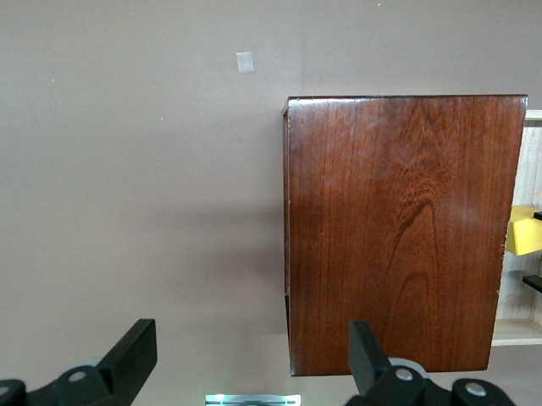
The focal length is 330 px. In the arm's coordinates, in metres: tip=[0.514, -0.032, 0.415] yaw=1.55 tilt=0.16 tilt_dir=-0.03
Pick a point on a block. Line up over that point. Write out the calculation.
Block: pixel (522, 230)
Spot straight below the gripper: (267, 183)
Gap right in the picture ≈ 0.335 m
Gap up in the picture ≈ -0.040 m
Picture right, in the arm's axes = (cos(yaw), sin(yaw)) = (cos(1.55), sin(1.55)) = (0.021, 1.000)
Picture up, in the arm's axes = (-sin(yaw), cos(yaw)) = (-1.000, 0.021)
Move = gap right × picture right + gap up × picture up = 0.335 × (0.021, 1.000) + (-0.040) × (-1.000, 0.021) = (0.047, 0.334) m
Goal = tip + move = (0.514, -0.032) + (0.047, 0.334) = (0.561, 0.302) m
Distance to move = √(0.047² + 0.334²) = 0.337 m
Lined up before the move (within 0.02 m)? 0.337 ≥ 0.02, so no
